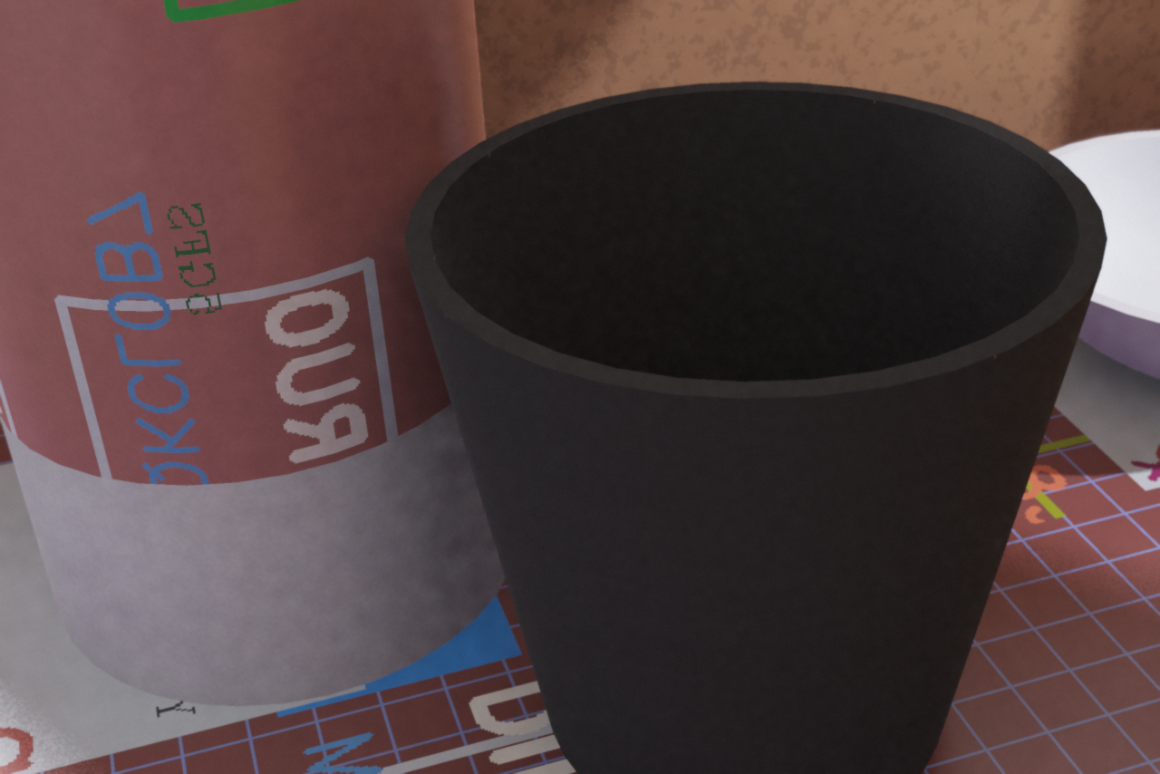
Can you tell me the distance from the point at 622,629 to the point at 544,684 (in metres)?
0.031

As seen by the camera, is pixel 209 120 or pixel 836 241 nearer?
pixel 209 120

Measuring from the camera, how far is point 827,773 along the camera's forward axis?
19.2cm

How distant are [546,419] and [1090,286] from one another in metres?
0.059

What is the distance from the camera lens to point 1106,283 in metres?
0.310

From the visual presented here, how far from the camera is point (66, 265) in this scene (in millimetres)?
189

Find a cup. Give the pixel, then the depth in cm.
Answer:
[753,500], 15.8 cm

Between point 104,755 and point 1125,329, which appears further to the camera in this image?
point 1125,329

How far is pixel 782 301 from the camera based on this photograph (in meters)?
0.225

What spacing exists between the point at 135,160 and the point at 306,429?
4.3 centimetres

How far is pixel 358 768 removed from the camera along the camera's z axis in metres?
0.215

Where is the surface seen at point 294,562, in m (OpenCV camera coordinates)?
(-0.039, 0.024, 0.214)

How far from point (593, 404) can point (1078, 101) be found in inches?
8.83

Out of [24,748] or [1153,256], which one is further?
[1153,256]

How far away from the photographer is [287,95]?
0.592 ft

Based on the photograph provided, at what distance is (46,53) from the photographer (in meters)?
0.173

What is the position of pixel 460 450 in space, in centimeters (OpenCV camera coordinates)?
(-1.7, 0.9, 22.4)

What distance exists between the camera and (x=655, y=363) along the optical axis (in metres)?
0.228
